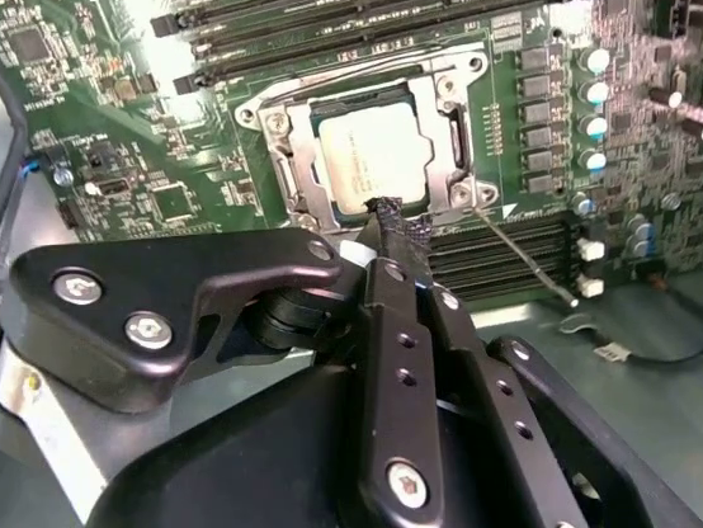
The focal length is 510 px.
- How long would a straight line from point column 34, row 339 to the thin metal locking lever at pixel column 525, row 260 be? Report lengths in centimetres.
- 20.6 centimeters
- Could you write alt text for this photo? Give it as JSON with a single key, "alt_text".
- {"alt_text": "A black robotic gripper reaching toward a processor in a metal-framed socket on a green circuit board."}
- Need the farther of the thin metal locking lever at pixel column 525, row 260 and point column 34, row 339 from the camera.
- the thin metal locking lever at pixel column 525, row 260
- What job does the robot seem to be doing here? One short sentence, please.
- The robot gripper seems to be working on a processor in its socket on a circuit board.
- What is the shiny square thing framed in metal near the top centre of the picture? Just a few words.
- A computer processor (CPU)
